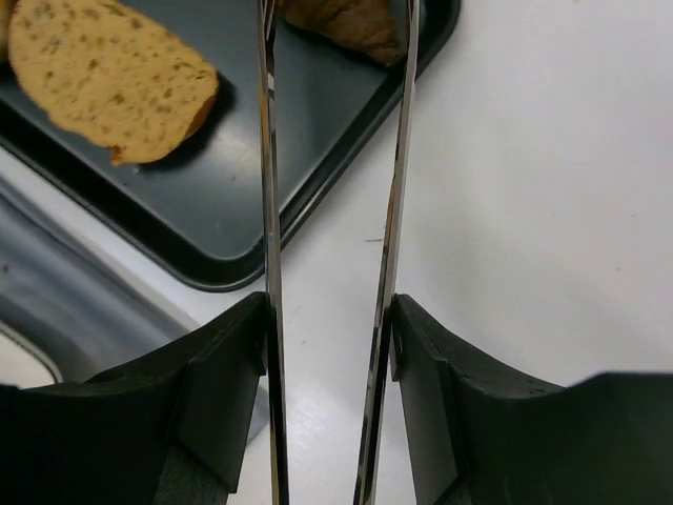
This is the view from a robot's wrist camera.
how far in front of the tool tip is the black tray located at (187, 207), along the approach
Answer in metres. Round it. Reply in plain English.
Answer: The black tray located at (187, 207) is 0.10 meters ahead.
how far in front of the tool tip is the seeded bread slice located at (113, 78), along the approach
Answer in metres. Round it. Reply in plain English.
Answer: The seeded bread slice located at (113, 78) is 0.14 meters ahead.
